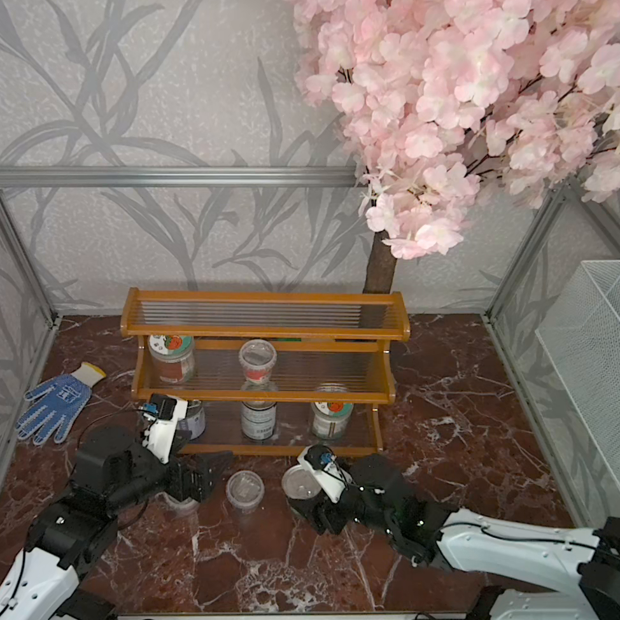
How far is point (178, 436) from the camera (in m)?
0.763
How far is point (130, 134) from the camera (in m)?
0.921
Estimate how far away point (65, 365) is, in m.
1.128
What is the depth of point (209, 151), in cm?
94.6
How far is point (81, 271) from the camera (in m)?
1.173
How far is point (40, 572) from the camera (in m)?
0.503
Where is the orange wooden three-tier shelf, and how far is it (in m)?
(258, 373), 0.873 m
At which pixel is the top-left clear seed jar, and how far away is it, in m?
(166, 510), 0.898 m
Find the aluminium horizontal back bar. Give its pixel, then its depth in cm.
(4, 177), 95.0 cm
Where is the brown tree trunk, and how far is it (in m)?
(380, 270), 0.903 m
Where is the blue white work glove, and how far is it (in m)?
(56, 403), 1.055 m
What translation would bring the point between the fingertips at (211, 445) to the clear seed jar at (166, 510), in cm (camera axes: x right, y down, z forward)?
-10.0, 15.4, 15.4
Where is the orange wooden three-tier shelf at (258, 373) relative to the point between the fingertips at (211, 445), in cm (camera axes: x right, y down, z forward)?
7.6, -11.0, 12.8
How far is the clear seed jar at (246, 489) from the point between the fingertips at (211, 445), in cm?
16.8
